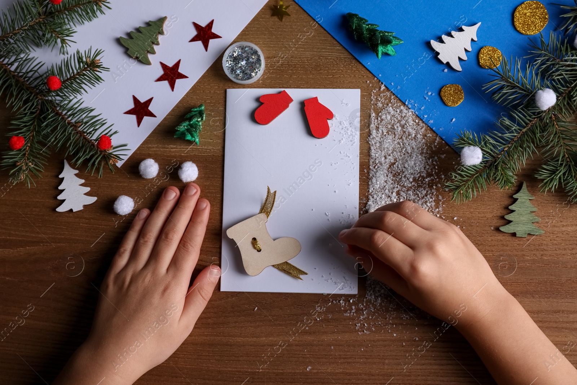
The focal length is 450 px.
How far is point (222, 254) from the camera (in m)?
0.343
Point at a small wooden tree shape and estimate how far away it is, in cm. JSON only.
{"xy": [522, 215], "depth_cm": 33.7}
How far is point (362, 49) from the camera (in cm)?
34.5
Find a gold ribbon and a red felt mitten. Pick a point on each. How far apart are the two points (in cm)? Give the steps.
Gold ribbon: at (256, 245), depth ≈ 33.8 cm
Red felt mitten: at (317, 117), depth ≈ 34.3 cm
Offset in the image plane ≈ 10.7 cm
Depth offset = 34.3 - 33.8 = 0.5 cm
Straight-line distance = sqrt(offset in the image plane^2 + depth offset^2) = sqrt(10.7^2 + 0.5^2) = 10.7 cm
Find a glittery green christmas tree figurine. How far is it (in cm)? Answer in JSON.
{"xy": [373, 35], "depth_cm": 33.3}
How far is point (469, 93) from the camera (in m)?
0.339
